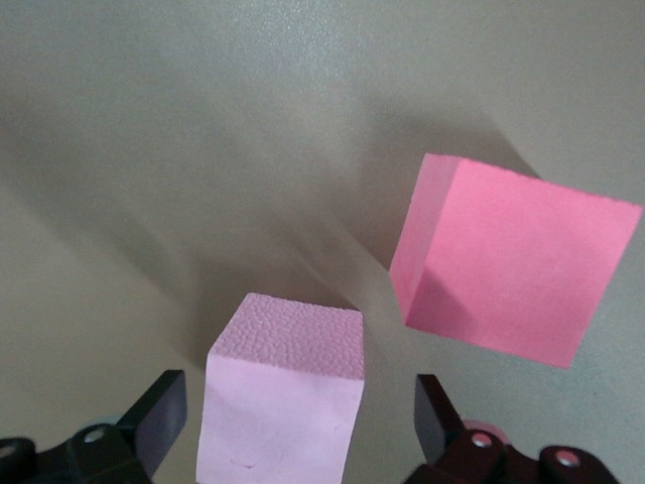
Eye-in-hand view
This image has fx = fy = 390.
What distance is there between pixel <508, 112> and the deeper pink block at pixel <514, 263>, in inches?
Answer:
3.1
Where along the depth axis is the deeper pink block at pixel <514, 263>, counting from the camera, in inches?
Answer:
5.0
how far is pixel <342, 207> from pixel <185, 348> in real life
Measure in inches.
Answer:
4.6
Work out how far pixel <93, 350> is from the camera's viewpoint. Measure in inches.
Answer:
8.6
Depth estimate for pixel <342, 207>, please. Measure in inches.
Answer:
7.4
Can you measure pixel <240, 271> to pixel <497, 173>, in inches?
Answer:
5.1
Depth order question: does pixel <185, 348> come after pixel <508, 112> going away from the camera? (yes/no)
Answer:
yes
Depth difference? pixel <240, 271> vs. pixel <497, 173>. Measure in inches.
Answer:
3.1
